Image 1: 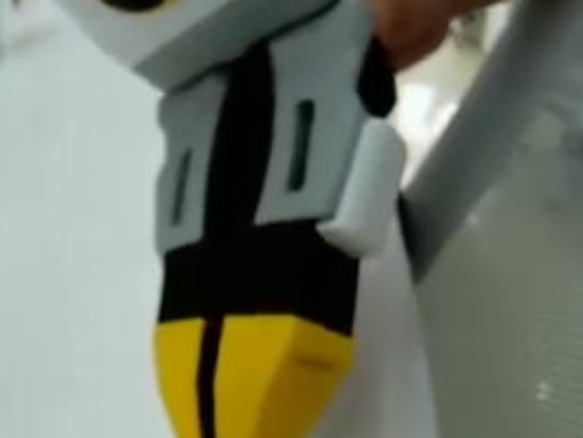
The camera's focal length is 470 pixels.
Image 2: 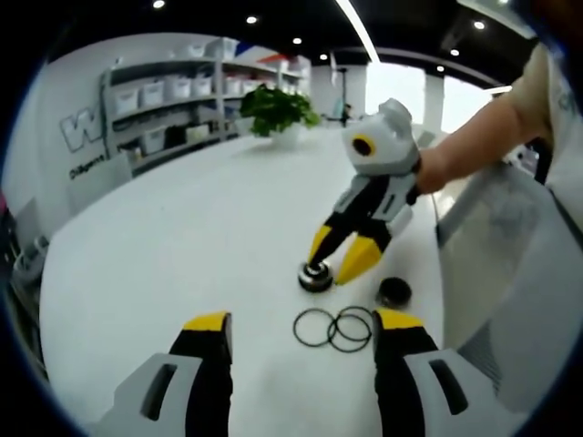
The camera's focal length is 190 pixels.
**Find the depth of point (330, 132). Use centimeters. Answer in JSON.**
{"estimate_cm": 139.6}

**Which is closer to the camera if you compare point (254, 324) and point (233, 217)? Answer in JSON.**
{"estimate": "point (254, 324)"}

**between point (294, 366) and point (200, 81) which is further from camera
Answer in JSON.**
{"estimate": "point (200, 81)"}

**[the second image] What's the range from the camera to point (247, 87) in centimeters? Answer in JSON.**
{"estimate_cm": 235.4}

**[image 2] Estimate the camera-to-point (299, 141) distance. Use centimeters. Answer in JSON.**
{"estimate_cm": 103.2}

